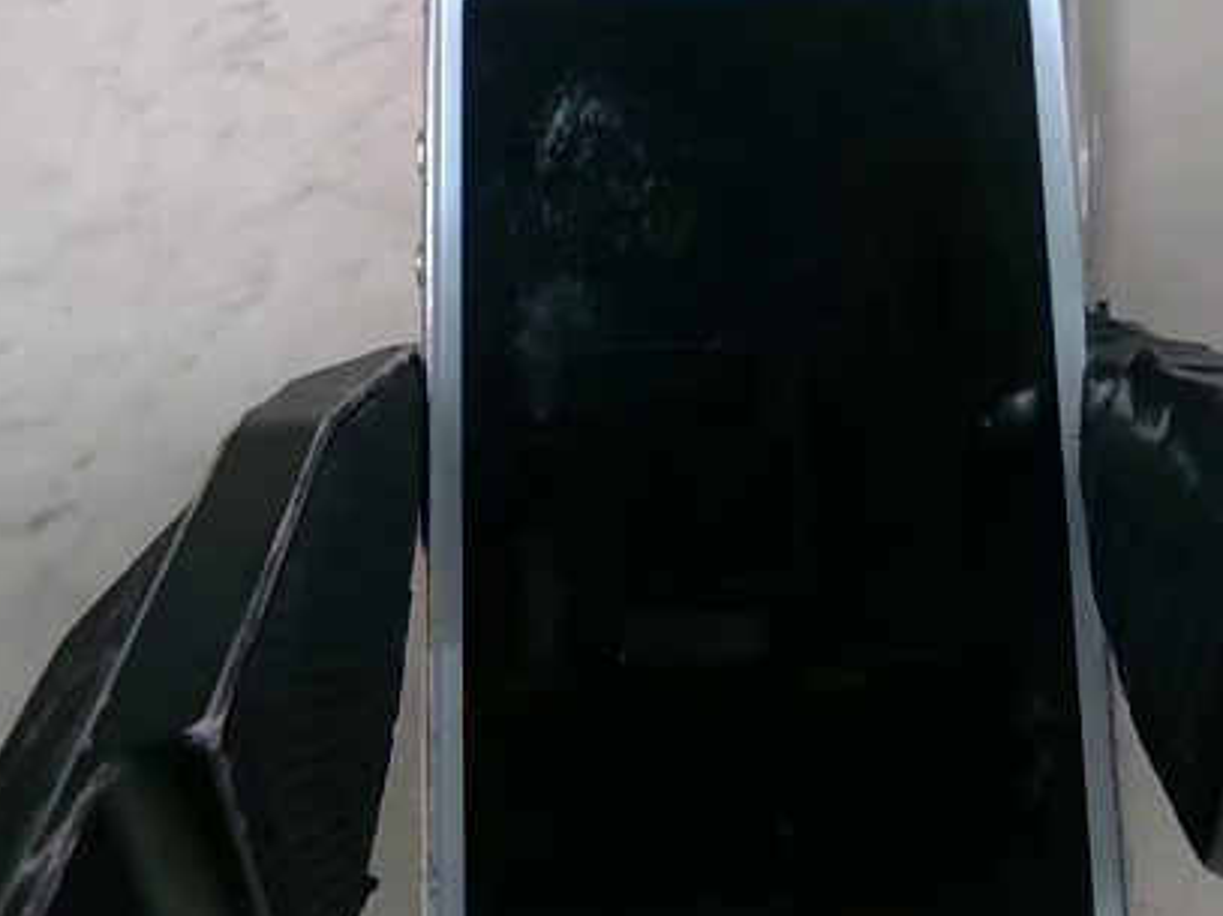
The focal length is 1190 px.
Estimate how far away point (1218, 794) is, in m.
0.073
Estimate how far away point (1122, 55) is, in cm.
11.6
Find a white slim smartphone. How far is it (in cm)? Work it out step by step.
Pixel: (866, 325)
Opposite edges: (431, 411), (1077, 411)
Size in pixels = 1077 - 431 = 646 px
True size ≈ 5.2 cm
Depth = focal length × true size / size in pixels = 1190 × 5.2 / 646 = 9.6 cm
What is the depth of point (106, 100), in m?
0.115
